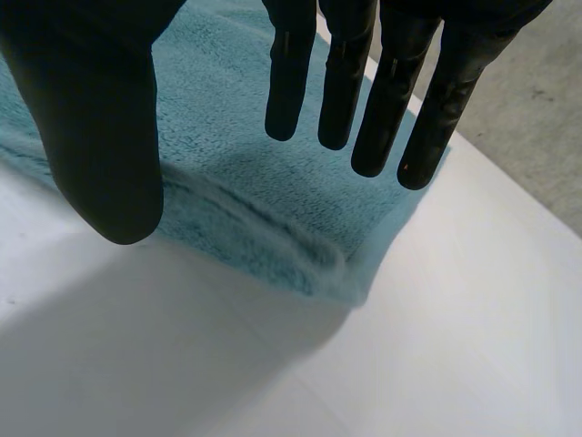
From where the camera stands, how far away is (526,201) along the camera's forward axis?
52.0 centimetres

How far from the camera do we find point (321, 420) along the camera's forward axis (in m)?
0.139

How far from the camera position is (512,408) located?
193 mm

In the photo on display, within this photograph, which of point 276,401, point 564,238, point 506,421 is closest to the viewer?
point 276,401

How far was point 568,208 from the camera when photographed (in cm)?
53.4

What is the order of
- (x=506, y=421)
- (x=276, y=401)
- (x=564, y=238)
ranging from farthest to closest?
1. (x=564, y=238)
2. (x=506, y=421)
3. (x=276, y=401)

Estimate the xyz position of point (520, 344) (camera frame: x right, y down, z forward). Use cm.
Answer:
(15.4, 8.5, 23.5)

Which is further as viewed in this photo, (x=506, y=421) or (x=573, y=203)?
(x=573, y=203)

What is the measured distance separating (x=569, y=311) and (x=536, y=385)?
0.457 ft

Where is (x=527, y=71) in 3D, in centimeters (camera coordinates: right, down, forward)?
(33.7, -20.2, 49.8)

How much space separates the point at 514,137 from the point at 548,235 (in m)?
0.165

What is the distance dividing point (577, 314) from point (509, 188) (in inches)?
10.10

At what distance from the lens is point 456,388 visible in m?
0.182

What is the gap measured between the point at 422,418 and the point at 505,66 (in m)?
0.526

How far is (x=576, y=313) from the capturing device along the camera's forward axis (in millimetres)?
318

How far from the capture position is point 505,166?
1.823 ft

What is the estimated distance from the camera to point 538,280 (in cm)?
32.3

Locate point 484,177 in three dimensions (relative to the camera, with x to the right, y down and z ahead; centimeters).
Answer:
(27.8, -5.3, 50.4)

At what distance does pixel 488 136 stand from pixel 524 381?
44.0 cm

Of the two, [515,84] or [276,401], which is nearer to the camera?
[276,401]

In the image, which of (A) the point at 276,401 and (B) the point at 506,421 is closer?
(A) the point at 276,401

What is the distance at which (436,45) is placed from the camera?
21.28 inches

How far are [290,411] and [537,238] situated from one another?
0.410 m
